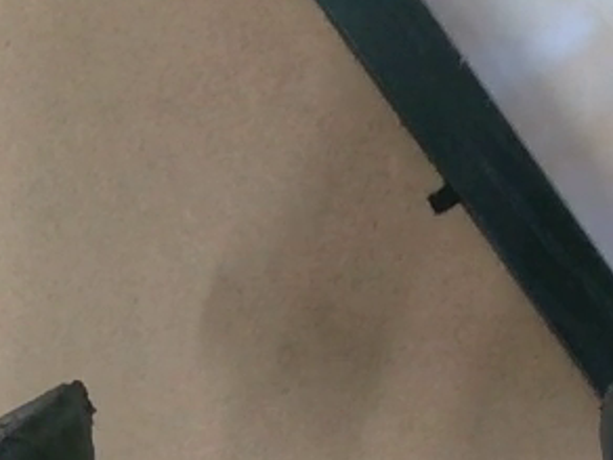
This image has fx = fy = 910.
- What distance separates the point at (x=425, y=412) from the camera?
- I'd estimate 185 millimeters.
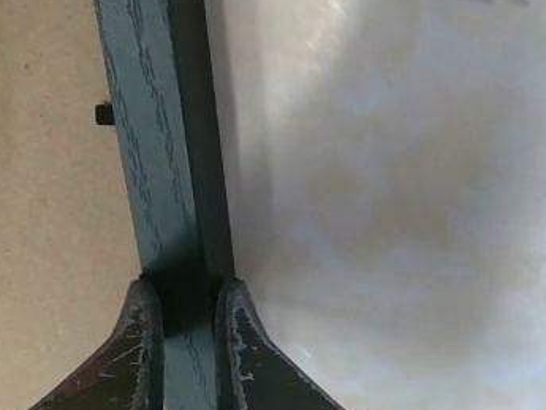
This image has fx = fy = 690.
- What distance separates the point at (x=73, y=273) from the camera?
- I'd estimate 162 millimeters.
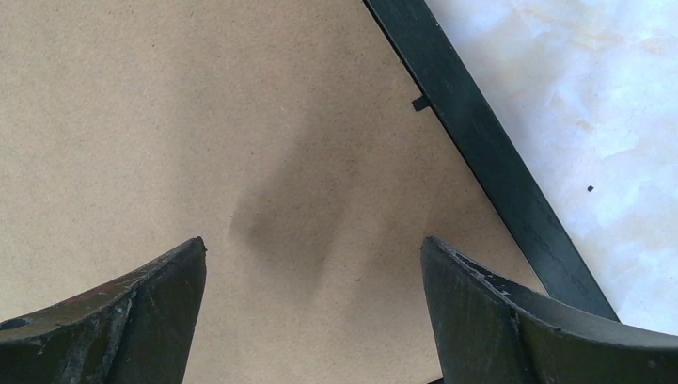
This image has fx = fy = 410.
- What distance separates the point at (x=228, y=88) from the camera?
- I'd estimate 155 millimeters.
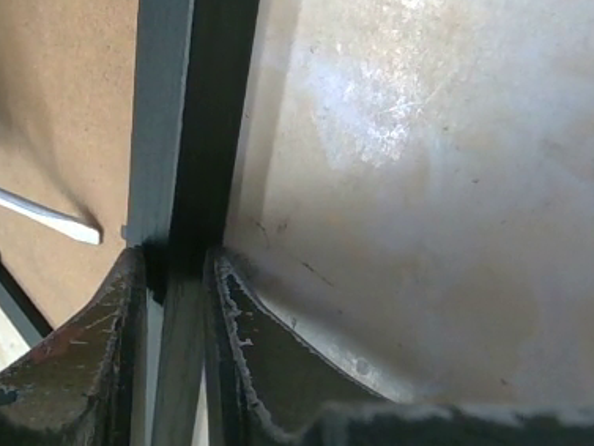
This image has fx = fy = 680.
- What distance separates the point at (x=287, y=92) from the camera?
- I'd estimate 120 millimeters.
